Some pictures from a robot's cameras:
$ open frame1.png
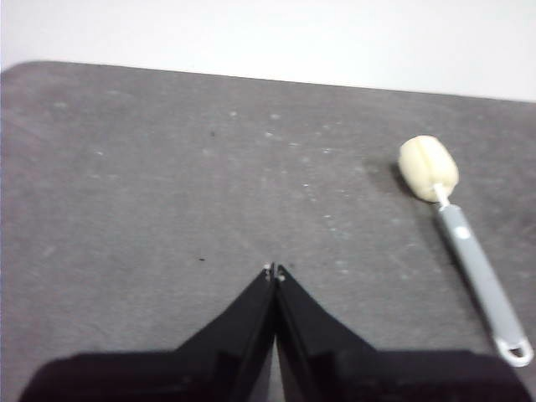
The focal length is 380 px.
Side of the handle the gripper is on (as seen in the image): left
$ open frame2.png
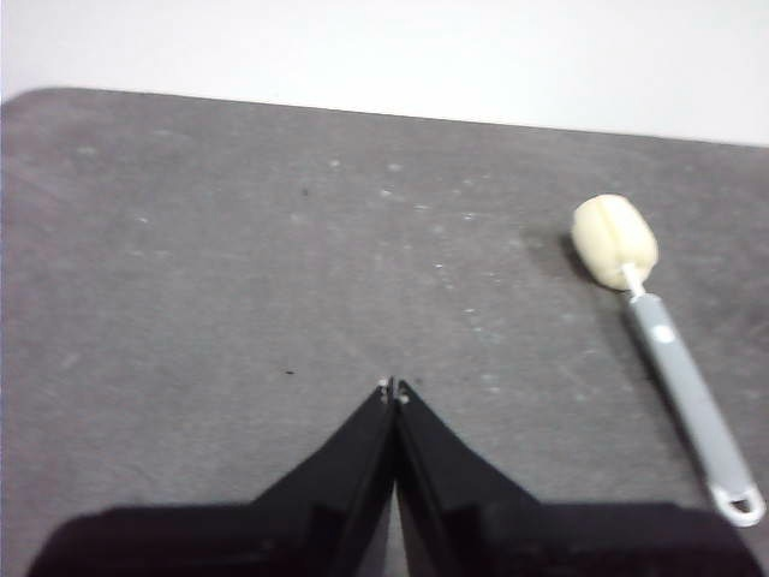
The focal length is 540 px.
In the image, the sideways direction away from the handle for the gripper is left.
